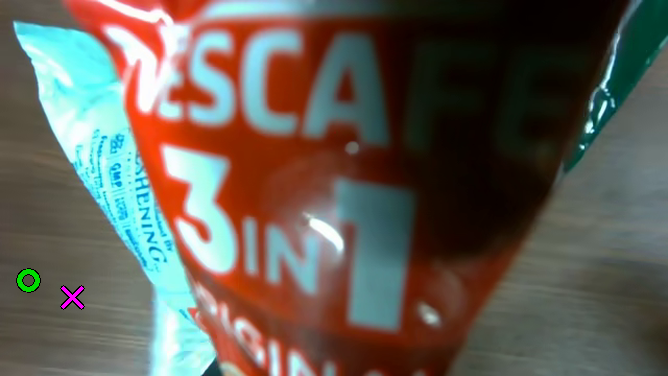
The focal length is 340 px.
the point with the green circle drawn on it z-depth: 15.8 cm
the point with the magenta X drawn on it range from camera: 15.7 cm
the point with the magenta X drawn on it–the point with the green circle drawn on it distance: 2.3 cm
